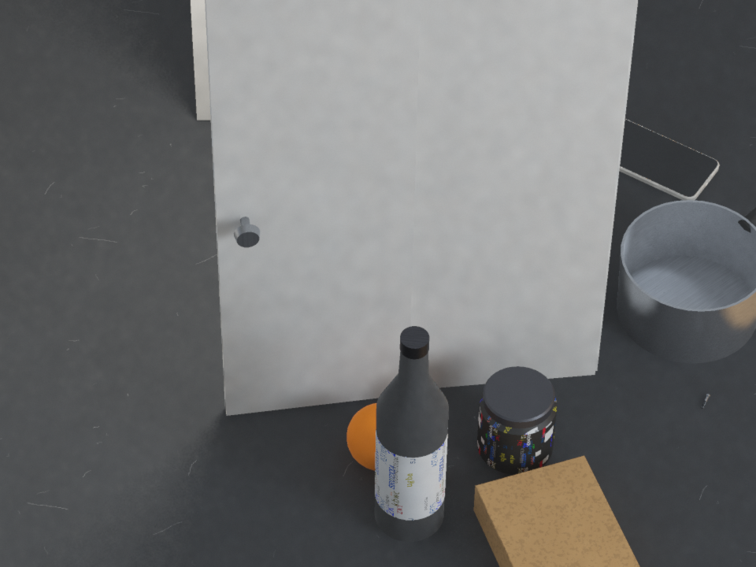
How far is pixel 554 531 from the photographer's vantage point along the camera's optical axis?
9.775 feet

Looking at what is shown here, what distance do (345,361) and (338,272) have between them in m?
0.152

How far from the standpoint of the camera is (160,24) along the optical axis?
11.659ft

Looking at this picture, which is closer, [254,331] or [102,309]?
[254,331]

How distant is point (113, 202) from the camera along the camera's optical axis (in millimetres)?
3349

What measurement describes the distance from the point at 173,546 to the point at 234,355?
21.9cm

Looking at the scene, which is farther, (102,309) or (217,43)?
(102,309)

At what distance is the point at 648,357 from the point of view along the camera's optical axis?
3.199 meters

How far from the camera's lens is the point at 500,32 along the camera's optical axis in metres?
2.754

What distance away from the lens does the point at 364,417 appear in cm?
305.4

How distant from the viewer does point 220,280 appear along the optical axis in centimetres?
295.9

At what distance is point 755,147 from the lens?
134.69 inches

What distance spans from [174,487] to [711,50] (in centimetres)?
95.1

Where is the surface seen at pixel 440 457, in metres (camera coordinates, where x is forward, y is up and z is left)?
(2.937, -0.184, -0.066)

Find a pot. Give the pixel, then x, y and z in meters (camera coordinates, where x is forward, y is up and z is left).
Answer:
[689,281], at (3.271, 0.002, -0.366)

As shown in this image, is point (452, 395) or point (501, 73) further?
point (452, 395)

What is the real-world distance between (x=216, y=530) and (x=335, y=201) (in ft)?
1.321

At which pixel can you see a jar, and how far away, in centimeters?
(516, 420), 301.4 centimeters

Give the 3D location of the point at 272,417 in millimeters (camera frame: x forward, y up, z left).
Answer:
(3136, -151, 119)
